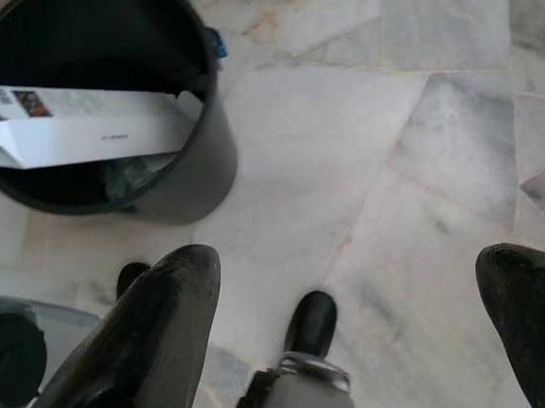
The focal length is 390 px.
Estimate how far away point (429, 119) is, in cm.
66.7
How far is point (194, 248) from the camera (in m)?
0.094
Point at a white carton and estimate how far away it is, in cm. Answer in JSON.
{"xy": [35, 126], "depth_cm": 42.5}
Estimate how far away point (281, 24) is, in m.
0.707
